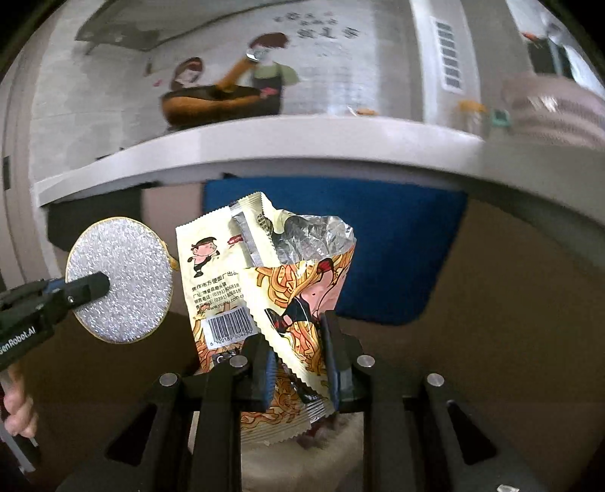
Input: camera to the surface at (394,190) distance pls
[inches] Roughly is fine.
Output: approximately 10 in
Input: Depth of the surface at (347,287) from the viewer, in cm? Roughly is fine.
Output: approximately 33 cm
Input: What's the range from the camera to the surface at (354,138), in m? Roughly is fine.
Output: approximately 0.23 m
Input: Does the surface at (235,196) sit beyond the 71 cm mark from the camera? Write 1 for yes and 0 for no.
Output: 0
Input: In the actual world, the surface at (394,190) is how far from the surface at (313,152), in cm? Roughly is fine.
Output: approximately 11 cm
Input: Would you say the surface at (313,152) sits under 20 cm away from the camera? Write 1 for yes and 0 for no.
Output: 0
